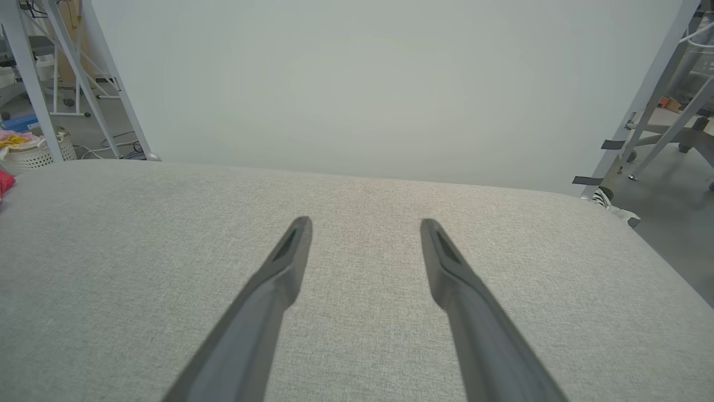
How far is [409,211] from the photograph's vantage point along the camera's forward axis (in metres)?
0.38

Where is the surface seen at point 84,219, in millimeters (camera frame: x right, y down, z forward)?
(-355, 26, 345)

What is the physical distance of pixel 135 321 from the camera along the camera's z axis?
0.772 feet

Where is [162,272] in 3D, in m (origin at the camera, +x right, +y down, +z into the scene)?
(-0.199, 0.074, 0.278)

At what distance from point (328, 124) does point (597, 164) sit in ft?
2.06

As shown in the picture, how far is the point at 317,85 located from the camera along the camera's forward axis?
0.60 m

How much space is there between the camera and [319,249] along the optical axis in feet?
1.01

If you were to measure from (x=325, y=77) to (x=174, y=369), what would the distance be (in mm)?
560

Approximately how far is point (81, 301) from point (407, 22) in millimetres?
618

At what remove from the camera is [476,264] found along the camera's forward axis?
29.8 cm

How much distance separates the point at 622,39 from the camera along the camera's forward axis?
46.3 cm

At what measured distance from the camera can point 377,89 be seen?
58.9cm

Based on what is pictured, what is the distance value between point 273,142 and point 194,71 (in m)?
0.24

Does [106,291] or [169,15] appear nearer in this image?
[106,291]

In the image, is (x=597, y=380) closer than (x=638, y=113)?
Yes

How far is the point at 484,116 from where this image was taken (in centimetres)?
58.9
